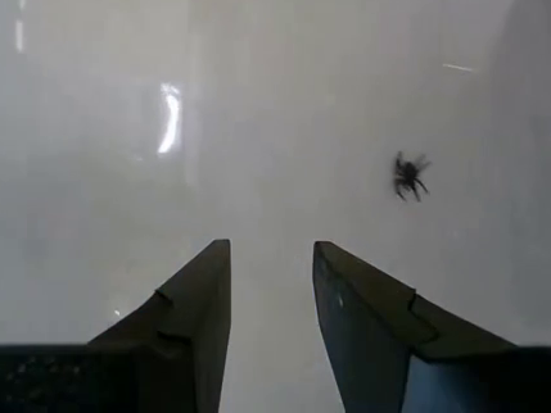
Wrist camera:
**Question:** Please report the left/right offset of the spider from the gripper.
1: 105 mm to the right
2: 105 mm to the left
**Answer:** 1

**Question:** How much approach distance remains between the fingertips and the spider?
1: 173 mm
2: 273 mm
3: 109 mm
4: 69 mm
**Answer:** 1

